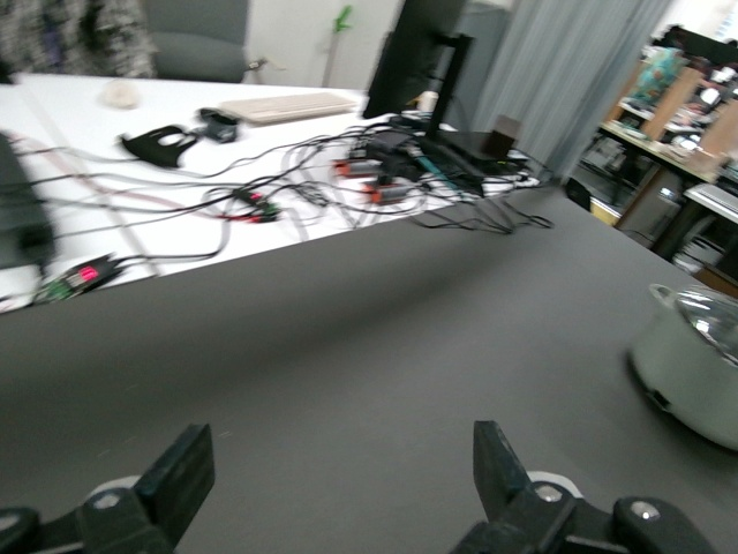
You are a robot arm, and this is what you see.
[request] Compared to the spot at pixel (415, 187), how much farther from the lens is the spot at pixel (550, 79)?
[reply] 125.1 cm.
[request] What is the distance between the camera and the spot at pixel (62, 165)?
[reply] 71.7 cm.
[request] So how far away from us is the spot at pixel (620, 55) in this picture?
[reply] 118.5 cm.
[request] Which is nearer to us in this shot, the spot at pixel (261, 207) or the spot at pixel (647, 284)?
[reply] The spot at pixel (261, 207).
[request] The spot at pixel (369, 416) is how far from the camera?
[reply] 52.1 cm.
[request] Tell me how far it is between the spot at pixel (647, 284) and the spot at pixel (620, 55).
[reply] 63.0 cm.
